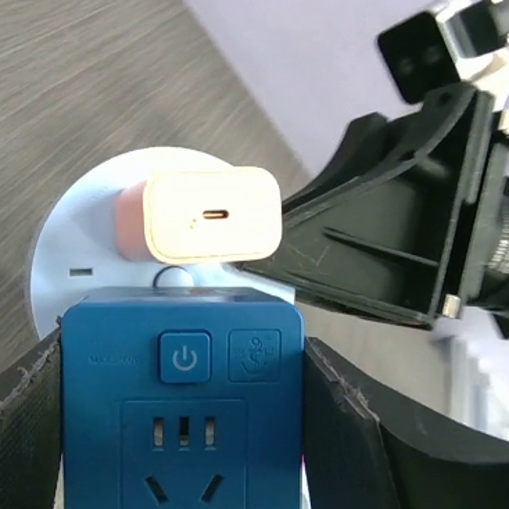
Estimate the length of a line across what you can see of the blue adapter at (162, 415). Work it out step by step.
True size ≈ 5.5 cm
Edge pixels: (64, 415), (301, 415)
Size in the image = 301 − 64 = 237 px
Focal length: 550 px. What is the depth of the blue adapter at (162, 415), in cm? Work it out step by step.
Depth = focal length × true size / size in the image = 550 × 5.5 / 237 = 12.8 cm
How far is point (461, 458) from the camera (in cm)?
6.5
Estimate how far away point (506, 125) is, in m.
0.218
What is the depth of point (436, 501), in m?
0.066
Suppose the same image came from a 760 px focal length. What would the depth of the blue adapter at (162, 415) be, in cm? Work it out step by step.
Depth = focal length × true size / size in the image = 760 × 5.5 / 237 = 17.6 cm
